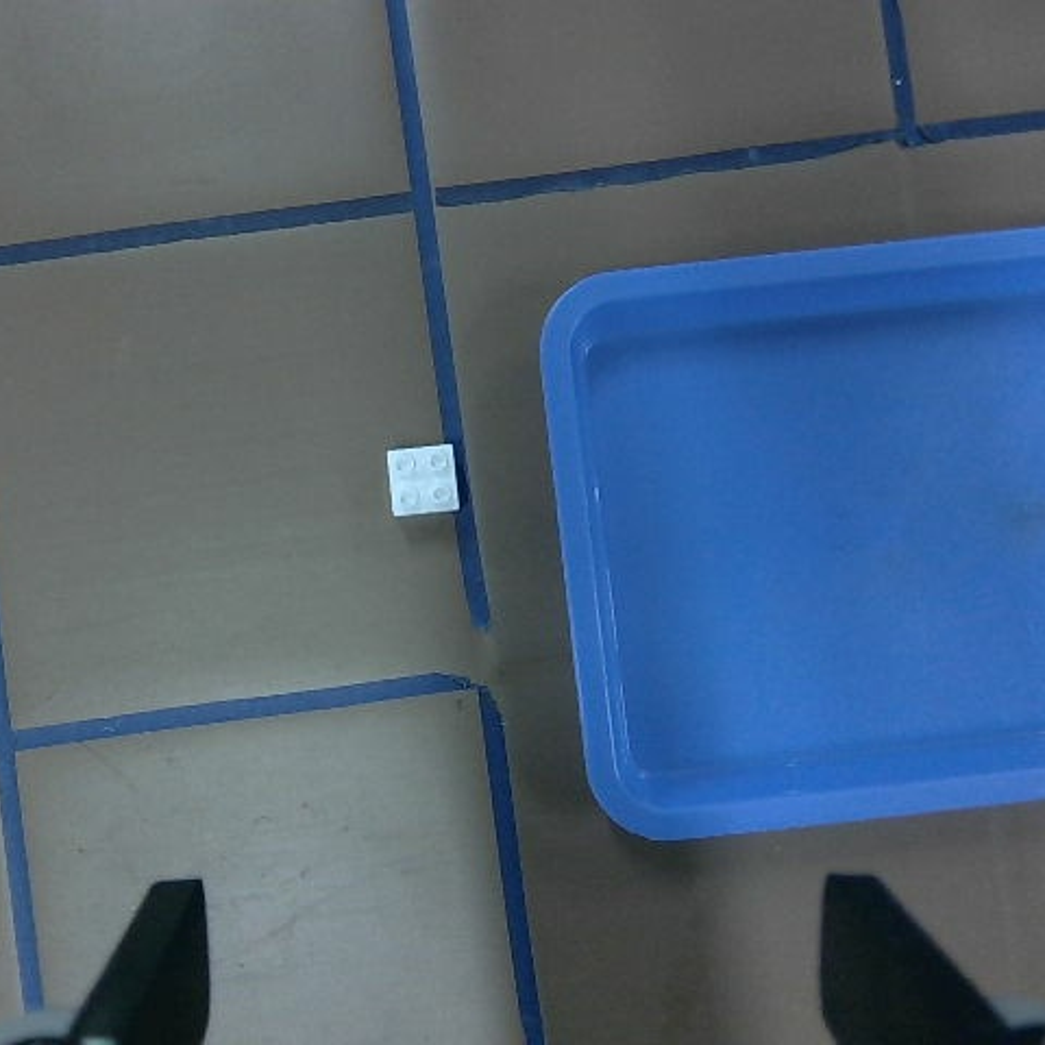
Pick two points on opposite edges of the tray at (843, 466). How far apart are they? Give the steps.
Real span ≈ 26.6 cm
Opposite edges: (832, 251), (891, 814)
Apparent span = sqrt((891 - 832)^2 + (814 - 251)^2) = 566 px
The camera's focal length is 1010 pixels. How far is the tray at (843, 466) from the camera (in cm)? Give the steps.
Distance from the camera = focal length * real span / apparent span = 1010 * 26.6 / 566 = 47.5 cm
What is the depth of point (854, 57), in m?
0.510
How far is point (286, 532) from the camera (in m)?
0.502
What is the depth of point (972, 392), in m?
0.501
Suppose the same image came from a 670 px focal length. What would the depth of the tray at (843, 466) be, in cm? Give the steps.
Distance from the camera = focal length * real span / apparent span = 670 * 26.6 / 566 = 31.5 cm
